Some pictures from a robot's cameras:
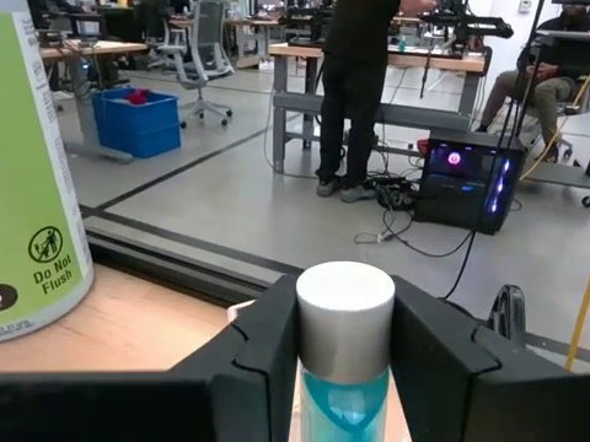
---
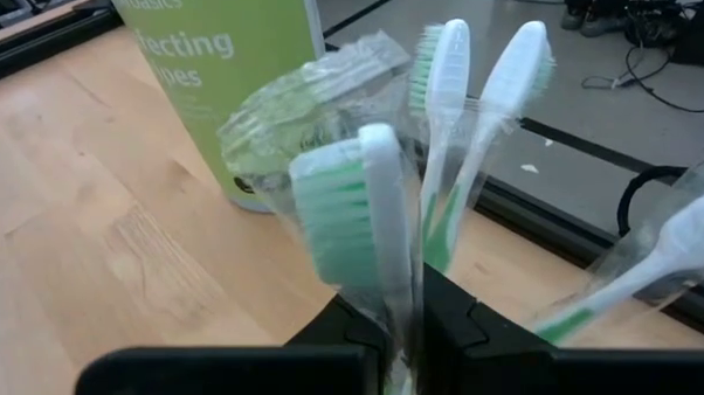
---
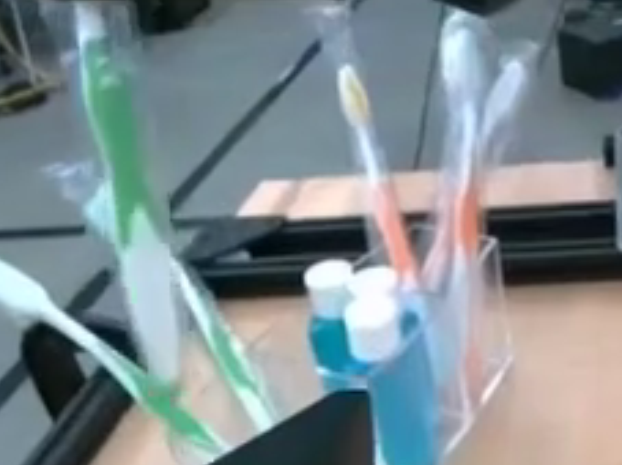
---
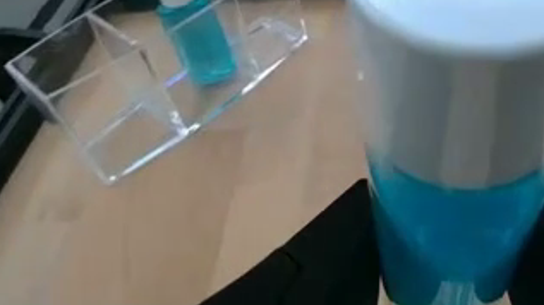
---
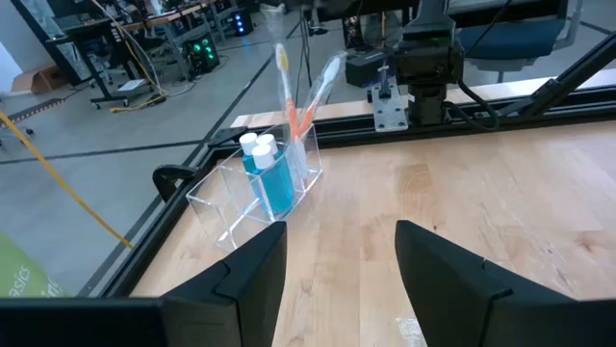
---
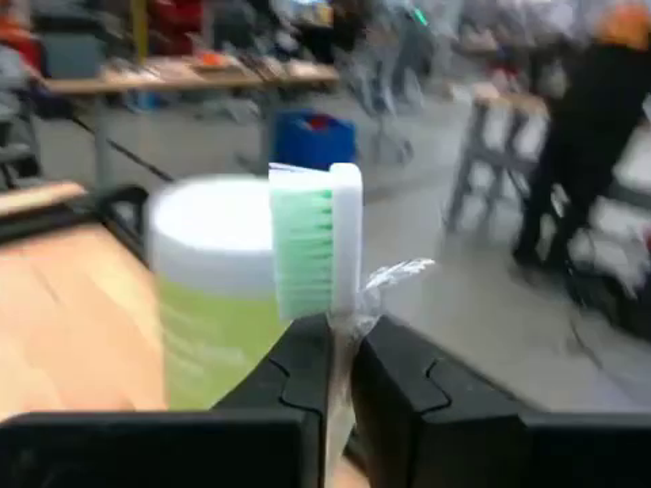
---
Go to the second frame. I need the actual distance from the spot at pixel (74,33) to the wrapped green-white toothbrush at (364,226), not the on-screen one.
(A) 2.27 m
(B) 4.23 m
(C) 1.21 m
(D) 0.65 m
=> (D) 0.65 m
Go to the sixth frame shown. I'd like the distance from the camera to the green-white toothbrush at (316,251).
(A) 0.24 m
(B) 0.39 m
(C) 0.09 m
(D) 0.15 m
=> (C) 0.09 m
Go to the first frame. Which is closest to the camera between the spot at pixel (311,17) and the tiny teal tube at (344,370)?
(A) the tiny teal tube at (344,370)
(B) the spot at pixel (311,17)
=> (A) the tiny teal tube at (344,370)
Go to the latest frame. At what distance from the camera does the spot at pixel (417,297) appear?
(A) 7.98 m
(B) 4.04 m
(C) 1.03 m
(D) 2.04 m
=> (D) 2.04 m
